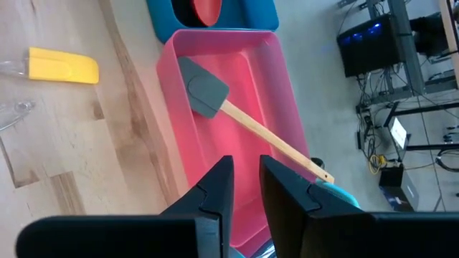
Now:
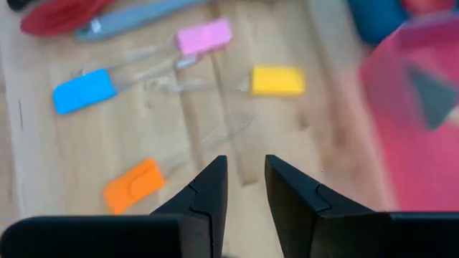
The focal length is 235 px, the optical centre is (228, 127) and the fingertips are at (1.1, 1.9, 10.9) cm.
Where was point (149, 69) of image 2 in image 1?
out of view
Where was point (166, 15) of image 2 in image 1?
out of view
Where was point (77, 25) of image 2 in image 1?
out of view
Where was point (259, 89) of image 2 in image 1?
[36, 74]
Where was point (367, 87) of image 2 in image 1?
[161, 82]
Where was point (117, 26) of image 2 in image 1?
out of view
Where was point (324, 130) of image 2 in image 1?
[120, 119]
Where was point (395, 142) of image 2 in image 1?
[185, 130]
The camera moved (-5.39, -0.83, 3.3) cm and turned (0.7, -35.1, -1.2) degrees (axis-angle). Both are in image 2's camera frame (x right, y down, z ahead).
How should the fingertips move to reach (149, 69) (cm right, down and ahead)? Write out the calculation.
Same point in image 1: out of view, so can't triangulate
Estimated depth ~ 25.8 cm
Right of the camera = (x - centre x) * depth / focal length = (149 - 228) * 25.8 / 235 = -8.7 cm
Down from the camera = (y - centre y) * depth / focal length = (69 - 127) * 25.8 / 235 = -6.4 cm
From the fingertips = (right, down, depth) - fingertips = (-8.7, -6.4, 25.8) - (1.1, 1.9, 10.9) = (-9.8, -8.3, 14.9) cm
Between the fingers? no
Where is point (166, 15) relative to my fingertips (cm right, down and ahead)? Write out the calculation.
Same point in image 1: out of view, so can't triangulate
Estimated depth ~ 26.4 cm
Right of the camera ~ -7.1 cm
Down from the camera ~ -12.7 cm
From the fingertips = (right, down, depth) - fingertips = (-7.1, -12.7, 26.4) - (1.1, 1.9, 10.9) = (-8.2, -14.6, 15.5) cm
Between the fingers? no
